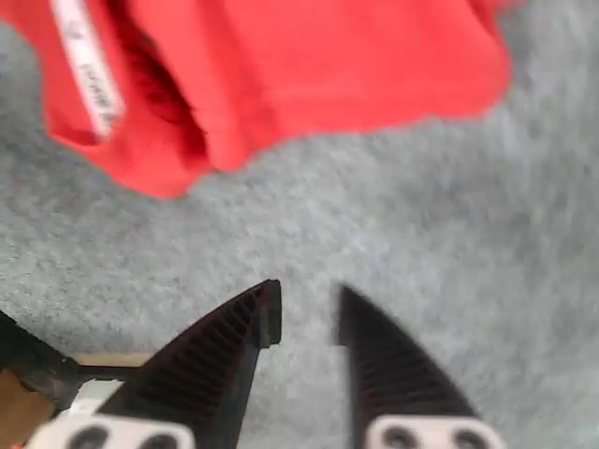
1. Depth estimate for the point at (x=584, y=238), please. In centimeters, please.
18.4cm.
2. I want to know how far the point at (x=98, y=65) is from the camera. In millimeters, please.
123mm.
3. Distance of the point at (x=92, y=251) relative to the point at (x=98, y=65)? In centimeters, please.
11.0cm.
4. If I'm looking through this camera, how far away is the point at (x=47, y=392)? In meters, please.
0.261m.
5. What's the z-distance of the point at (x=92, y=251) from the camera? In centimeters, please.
20.5cm.
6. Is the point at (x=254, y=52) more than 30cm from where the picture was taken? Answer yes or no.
No.
